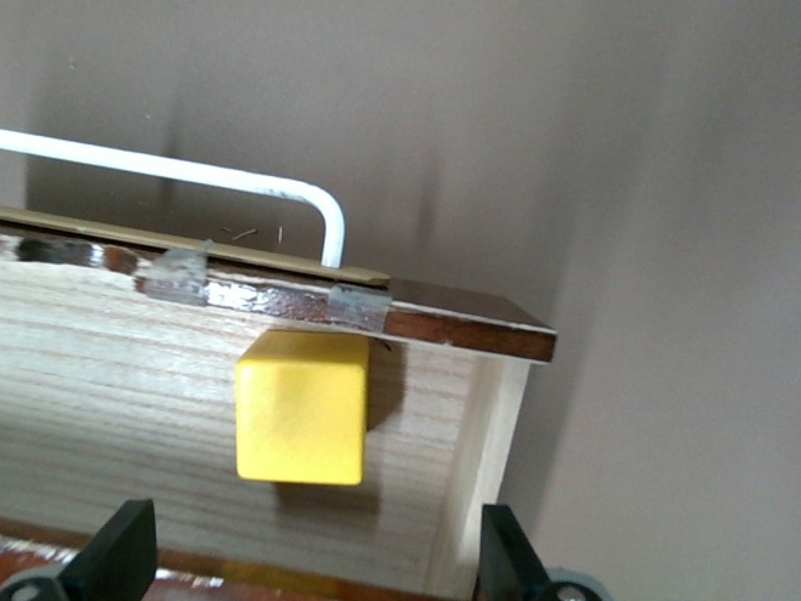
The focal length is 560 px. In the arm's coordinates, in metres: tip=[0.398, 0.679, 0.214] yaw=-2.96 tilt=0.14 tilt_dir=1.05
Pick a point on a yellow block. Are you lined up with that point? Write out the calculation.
Yellow block: at (302, 405)
Where the gripper would land: (341, 442)
Offset right in the picture ≈ -0.015 m
Offset up in the picture ≈ 0.015 m
Picture right, in the arm's axes = (cos(yaw), sin(yaw)) = (cos(-2.96), sin(-2.96)) = (-0.984, -0.181)
Picture up, in the arm's axes = (-sin(yaw), cos(yaw)) = (0.181, -0.984)
Move = offset right × picture right + offset up × picture up = -0.015 × (-0.984, -0.181) + 0.015 × (0.181, -0.984) = (0.017, -0.012) m
New position = tip + move = (0.398, 0.679) + (0.017, -0.012) = (0.415, 0.667) m
Distance to move = √(0.017² + (-0.012)²) = 0.021 m
Lined up (within 0.02 m)? 0.021 ≥ 0.02, so no
